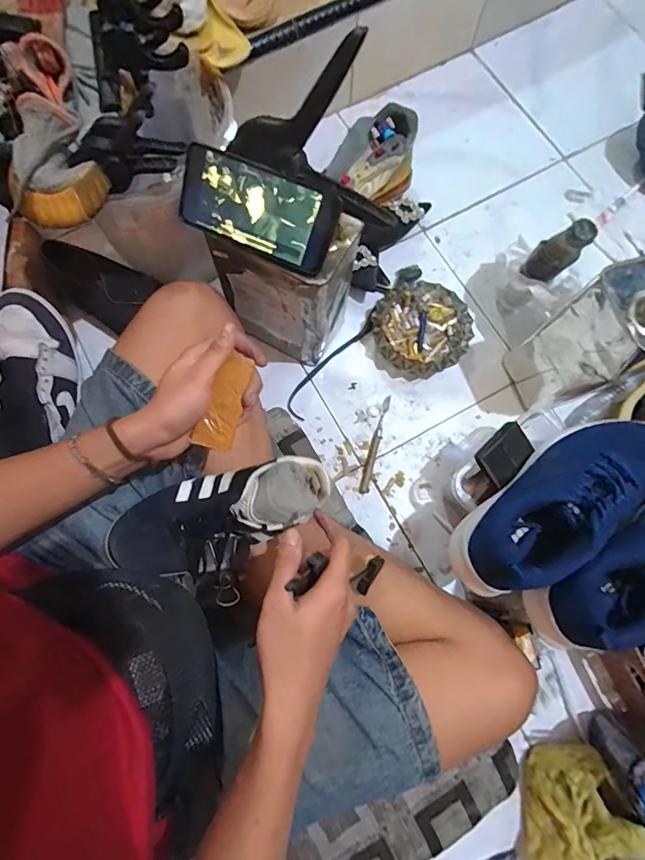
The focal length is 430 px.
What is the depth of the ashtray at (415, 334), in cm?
67.6
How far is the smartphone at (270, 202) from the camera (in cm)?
45.2
